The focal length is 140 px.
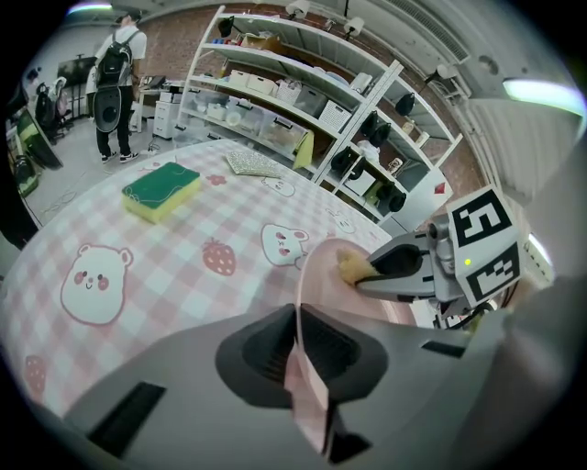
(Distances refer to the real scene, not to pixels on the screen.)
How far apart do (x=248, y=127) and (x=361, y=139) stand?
121.0 centimetres

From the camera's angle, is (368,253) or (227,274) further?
(368,253)

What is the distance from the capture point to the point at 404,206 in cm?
140.8

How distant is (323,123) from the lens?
3.511 feet

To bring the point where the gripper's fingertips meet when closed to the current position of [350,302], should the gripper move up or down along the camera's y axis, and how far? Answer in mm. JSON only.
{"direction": "down", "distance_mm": 34}

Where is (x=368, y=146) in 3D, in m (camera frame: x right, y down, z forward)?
(0.734, -0.879, 1.122)

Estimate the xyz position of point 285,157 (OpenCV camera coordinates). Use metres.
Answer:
(-0.082, -0.859, 1.392)

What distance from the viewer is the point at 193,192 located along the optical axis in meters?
0.165

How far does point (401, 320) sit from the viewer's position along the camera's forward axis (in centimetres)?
17.2

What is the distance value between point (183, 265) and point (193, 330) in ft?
0.197

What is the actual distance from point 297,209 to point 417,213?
1.965m

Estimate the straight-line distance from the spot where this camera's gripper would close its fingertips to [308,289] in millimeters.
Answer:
33

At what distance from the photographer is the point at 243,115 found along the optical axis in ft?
3.466

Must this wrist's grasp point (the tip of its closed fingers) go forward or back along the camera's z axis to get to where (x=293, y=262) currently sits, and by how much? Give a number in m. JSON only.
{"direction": "forward", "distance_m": 0.071}

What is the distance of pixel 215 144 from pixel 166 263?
1.132 feet

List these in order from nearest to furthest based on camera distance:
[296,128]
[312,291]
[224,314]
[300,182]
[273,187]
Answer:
[224,314]
[312,291]
[273,187]
[300,182]
[296,128]

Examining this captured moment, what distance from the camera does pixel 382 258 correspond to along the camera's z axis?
174 mm

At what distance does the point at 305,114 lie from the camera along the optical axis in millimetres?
1039

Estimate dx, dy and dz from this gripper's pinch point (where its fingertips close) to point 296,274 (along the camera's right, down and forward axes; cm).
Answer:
(-0.4, -0.5, 6.2)

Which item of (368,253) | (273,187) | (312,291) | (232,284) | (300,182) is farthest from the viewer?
(300,182)

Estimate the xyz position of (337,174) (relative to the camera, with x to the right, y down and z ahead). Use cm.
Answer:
(49.8, -69.6, 146.1)

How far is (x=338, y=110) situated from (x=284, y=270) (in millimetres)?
1477

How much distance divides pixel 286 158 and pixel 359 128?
2.608ft

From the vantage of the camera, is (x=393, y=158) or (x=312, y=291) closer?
(x=312, y=291)

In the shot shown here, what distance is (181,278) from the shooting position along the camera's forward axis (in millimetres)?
102

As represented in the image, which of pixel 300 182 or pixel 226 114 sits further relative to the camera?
pixel 226 114

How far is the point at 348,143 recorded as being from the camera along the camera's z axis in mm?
1146
